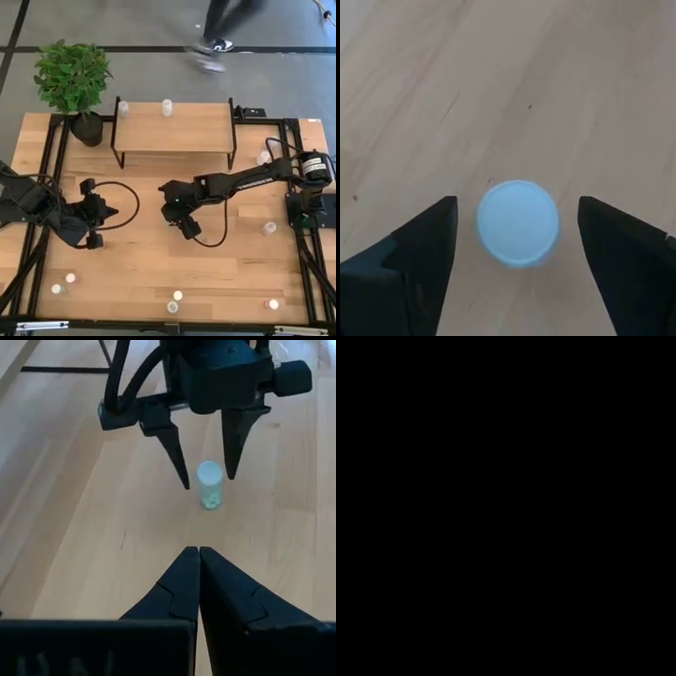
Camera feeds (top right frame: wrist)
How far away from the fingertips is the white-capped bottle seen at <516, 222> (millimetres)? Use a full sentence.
The gap between the jaw tips and the white-capped bottle seen at <516, 222> is about 15 millimetres.
